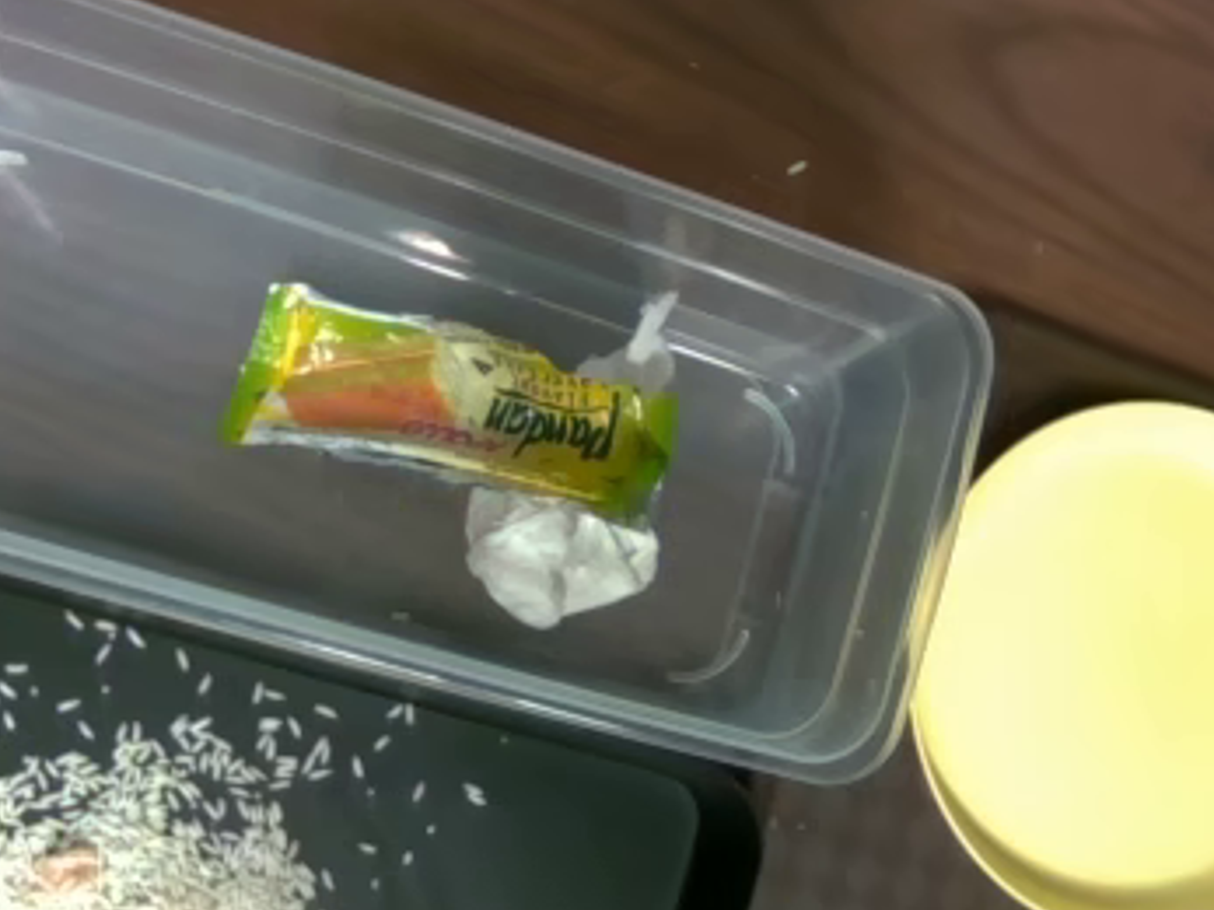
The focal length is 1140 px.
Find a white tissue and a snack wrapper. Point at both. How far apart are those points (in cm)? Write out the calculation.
White tissue: at (558, 561), depth ≈ 34.2 cm
Snack wrapper: at (407, 390), depth ≈ 34.0 cm
Difference in the image plane ≈ 6.8 cm
Depth difference = 34.2 - 34.0 = 0.2 cm
Total distance = sqrt(difference in the image plane^2 + depth difference^2) = sqrt(6.8^2 + 0.2^2) = 6.8 cm
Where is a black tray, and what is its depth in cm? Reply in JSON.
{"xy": [596, 873], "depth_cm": 37.7}
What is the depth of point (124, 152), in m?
0.355
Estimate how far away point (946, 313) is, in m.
0.295
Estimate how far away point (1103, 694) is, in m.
0.408
